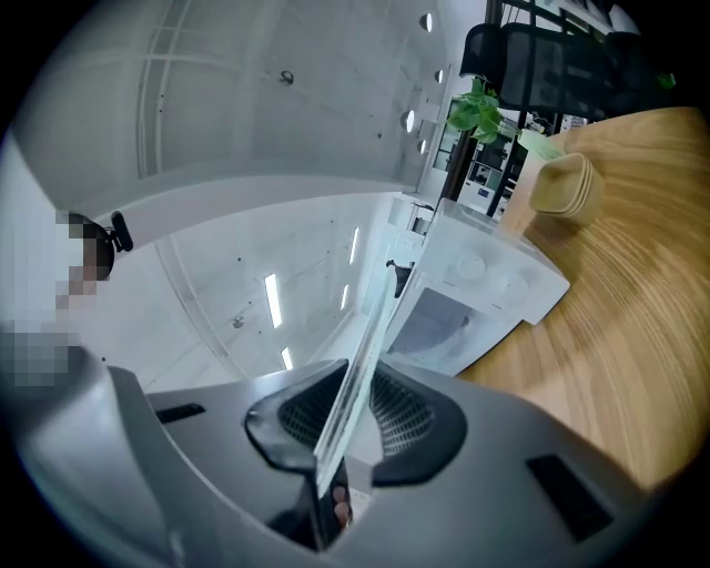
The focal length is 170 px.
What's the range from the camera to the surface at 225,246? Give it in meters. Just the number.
1.972
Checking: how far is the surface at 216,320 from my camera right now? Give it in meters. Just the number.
2.162
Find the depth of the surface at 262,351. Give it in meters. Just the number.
3.394
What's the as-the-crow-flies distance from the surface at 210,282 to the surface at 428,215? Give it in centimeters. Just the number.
493.2
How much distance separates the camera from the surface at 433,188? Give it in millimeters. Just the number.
4415
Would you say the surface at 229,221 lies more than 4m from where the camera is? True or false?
false
